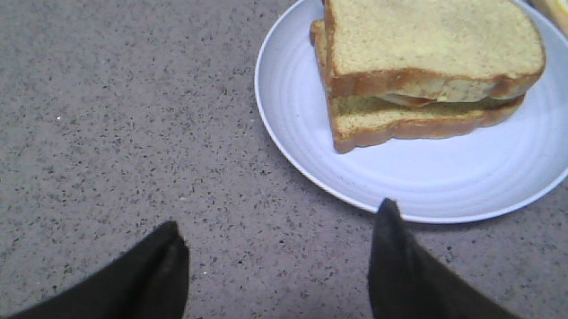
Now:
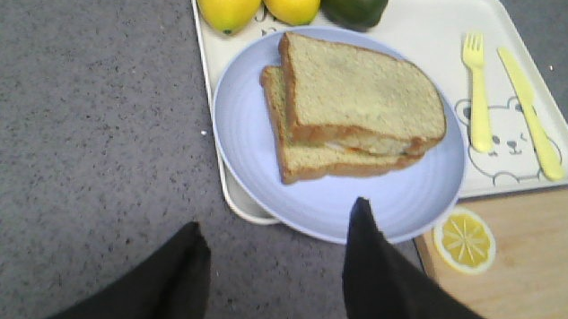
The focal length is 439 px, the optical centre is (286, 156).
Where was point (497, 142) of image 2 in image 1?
out of view
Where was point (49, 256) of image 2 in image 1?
[203, 22]
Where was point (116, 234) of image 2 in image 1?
[251, 9]
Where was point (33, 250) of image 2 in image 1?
[192, 18]
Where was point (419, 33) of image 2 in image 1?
out of view
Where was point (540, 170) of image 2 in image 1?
out of view
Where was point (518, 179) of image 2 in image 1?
out of view
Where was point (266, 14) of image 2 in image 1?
out of view
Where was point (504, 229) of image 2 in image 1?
out of view
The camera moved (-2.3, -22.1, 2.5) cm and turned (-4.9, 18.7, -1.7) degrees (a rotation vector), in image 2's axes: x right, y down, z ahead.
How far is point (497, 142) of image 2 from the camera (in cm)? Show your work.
Same point in image 1: out of view, so can't triangulate
Depth by eye ≈ 45.5 cm
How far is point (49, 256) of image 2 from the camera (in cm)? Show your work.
Same point in image 1: (203, 22)
Lens distortion: small
With the camera's turn undone = (203, 22) rotated by (4.9, -18.7, 1.7) degrees = (38, -46)
Parallax in y = -46 − 256 = -302 px
Pixels from centre = -46 − 156 = -202 px
Depth = (focal length × move down − pixels from centre × move ahead) ÷ parallax = (439 × (-22.1) − (-202) × 2.5) ÷ (-302) = (-9701.9 − (-505)) ÷ (-302) = -9196.9 ÷ (-302) = 30.5 cm
